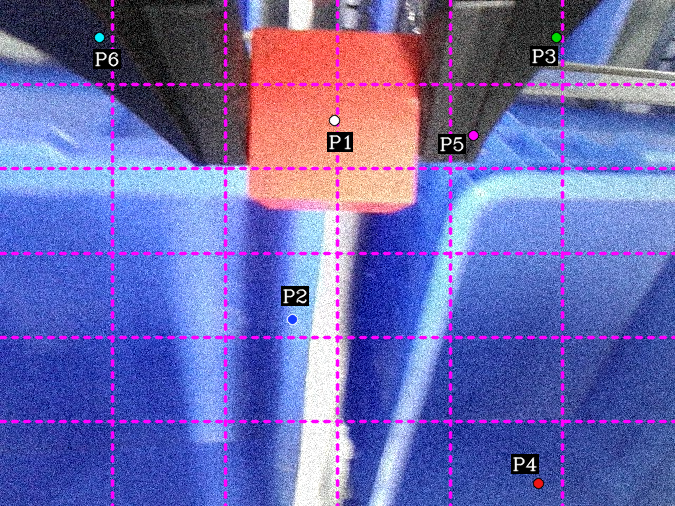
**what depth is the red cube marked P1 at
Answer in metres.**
Around 0.100 metres.

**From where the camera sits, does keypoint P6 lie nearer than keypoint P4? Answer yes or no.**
Yes.

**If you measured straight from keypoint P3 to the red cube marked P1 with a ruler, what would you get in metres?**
Around 0.041 metres.

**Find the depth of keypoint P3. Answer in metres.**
Around 0.073 metres.

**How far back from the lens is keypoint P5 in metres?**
Around 0.098 metres.

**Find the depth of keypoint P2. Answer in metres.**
Around 0.303 metres.

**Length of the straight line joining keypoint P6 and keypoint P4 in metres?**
Around 0.644 metres.

